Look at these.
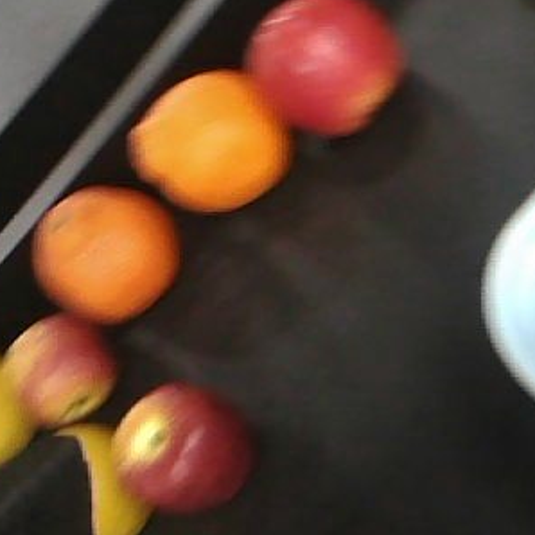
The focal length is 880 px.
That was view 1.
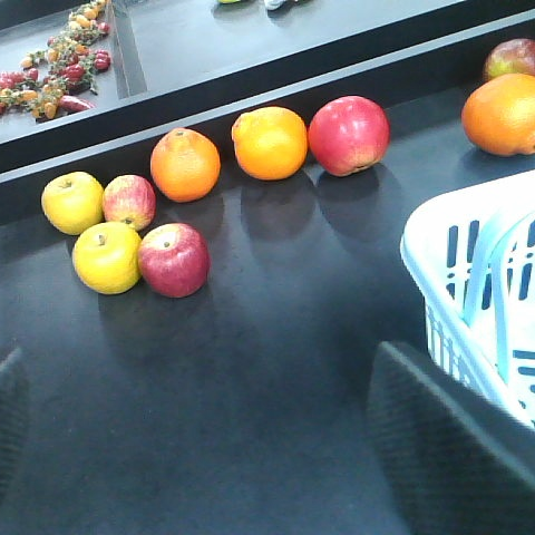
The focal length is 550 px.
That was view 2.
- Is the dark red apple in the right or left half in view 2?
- Right
